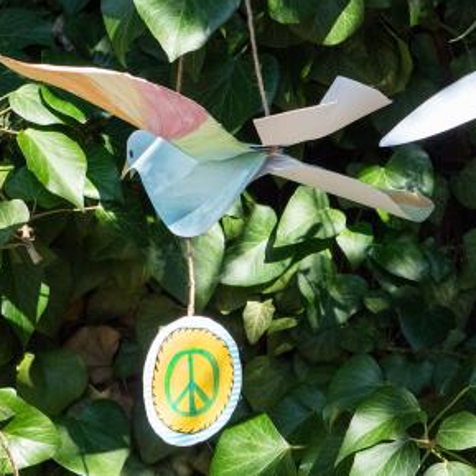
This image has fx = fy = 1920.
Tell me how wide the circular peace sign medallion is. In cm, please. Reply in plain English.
Maybe 7.9 cm.
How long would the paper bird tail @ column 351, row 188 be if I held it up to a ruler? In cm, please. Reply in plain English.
10.1 cm end to end.
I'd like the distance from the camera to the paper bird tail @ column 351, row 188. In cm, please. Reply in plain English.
That's 114.1 cm.
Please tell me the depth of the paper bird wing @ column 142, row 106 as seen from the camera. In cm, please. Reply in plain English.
Close to 107.6 cm.
